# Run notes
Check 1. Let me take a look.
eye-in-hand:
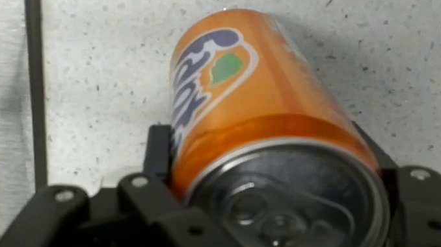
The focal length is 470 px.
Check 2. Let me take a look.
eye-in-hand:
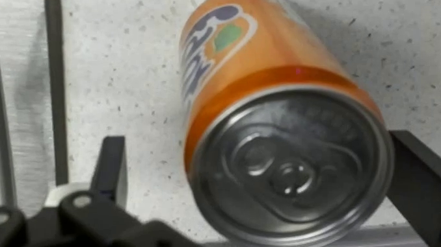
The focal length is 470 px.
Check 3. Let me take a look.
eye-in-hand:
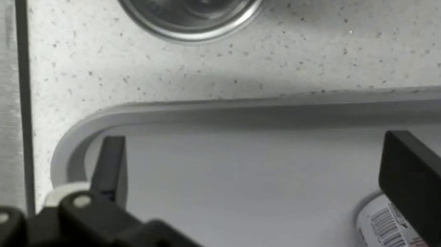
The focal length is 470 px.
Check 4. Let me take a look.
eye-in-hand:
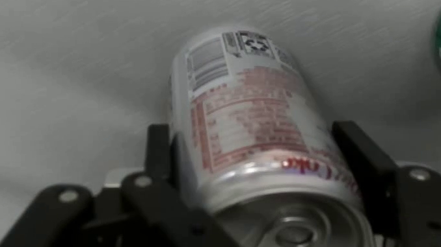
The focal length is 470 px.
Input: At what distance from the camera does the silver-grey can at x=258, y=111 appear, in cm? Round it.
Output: 15 cm
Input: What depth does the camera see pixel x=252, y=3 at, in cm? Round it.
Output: 20 cm
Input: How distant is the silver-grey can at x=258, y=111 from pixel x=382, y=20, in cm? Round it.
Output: 10 cm
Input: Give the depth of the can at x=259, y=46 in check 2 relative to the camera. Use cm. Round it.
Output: 14 cm
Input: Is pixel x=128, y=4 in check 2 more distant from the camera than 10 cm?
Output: yes
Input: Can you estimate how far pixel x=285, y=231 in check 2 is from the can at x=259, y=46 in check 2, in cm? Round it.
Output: 5 cm
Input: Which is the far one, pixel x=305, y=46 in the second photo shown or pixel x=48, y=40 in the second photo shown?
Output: pixel x=48, y=40 in the second photo shown
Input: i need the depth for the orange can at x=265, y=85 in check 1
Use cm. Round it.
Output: 15 cm
